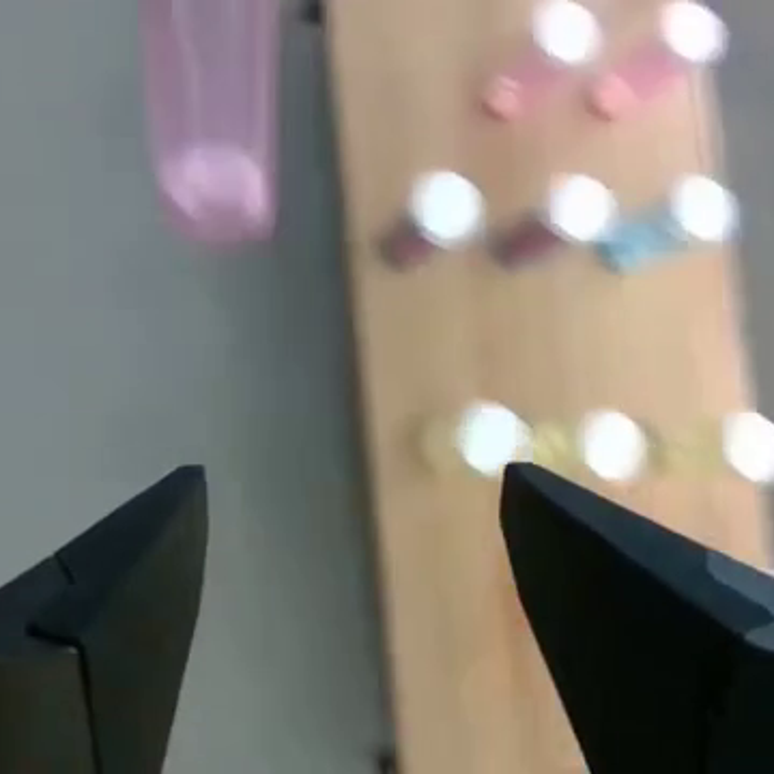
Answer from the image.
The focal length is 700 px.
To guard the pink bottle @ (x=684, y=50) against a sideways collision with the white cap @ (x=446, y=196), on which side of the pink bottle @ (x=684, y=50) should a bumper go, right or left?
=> left
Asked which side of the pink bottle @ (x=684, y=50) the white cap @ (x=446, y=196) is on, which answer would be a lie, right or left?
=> right
